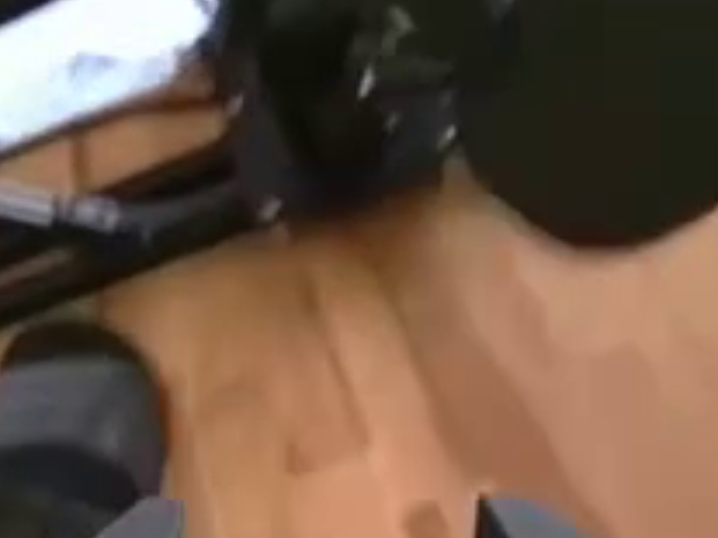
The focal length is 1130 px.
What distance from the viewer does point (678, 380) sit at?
0.537 m

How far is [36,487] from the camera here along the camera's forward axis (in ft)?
1.608

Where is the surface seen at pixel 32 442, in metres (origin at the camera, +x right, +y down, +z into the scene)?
(-0.155, 0.082, 0.514)

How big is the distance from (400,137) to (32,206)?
0.712ft

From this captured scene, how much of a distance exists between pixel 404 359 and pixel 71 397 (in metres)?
0.171

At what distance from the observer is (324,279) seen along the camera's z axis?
634 mm

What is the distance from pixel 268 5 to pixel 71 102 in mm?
285

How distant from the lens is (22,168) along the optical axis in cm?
77.3

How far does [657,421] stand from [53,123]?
1.589ft

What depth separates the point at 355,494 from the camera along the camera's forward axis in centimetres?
53.3

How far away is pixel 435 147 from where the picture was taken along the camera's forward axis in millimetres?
660

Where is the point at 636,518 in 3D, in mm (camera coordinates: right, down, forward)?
(118, 108, 494)

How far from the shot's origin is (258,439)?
0.569 metres

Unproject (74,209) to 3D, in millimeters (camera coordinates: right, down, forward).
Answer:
(-169, -35, 654)

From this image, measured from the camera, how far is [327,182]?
657 millimetres

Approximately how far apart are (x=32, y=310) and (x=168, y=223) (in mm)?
100

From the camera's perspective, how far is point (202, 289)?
65.1cm
